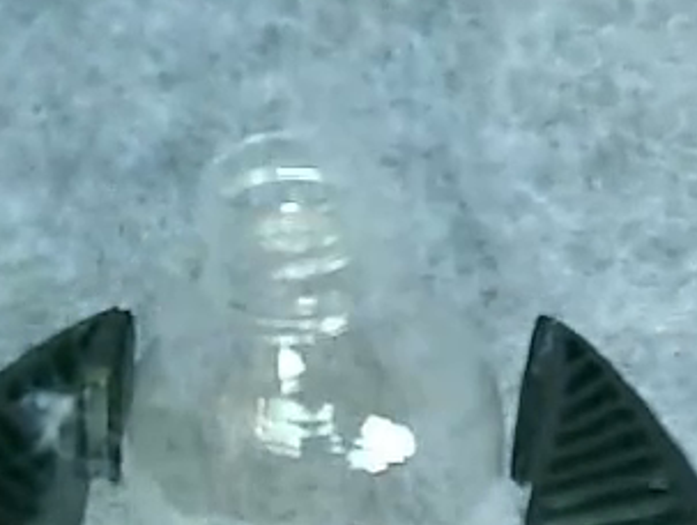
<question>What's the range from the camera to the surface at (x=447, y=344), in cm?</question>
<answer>Approx. 13.1cm.</answer>
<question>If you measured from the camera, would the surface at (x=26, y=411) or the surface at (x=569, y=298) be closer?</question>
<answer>The surface at (x=26, y=411).</answer>
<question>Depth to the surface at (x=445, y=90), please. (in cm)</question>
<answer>Approx. 11.9cm.</answer>
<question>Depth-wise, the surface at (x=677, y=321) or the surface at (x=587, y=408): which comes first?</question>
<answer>The surface at (x=587, y=408).</answer>
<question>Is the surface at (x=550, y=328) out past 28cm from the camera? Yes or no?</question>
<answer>No.</answer>
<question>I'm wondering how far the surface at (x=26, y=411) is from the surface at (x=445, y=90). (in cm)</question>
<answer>Approx. 5.8cm.</answer>
